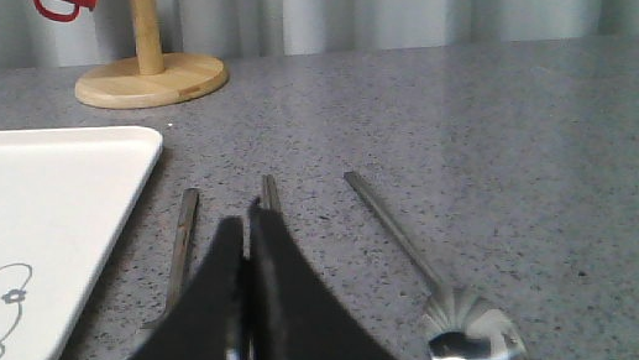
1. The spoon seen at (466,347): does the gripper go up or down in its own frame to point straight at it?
Down.
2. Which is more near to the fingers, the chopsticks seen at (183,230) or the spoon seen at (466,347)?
The spoon.
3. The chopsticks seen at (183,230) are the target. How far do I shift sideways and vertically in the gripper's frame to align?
Left by 3.6 cm / down by 12.1 cm.
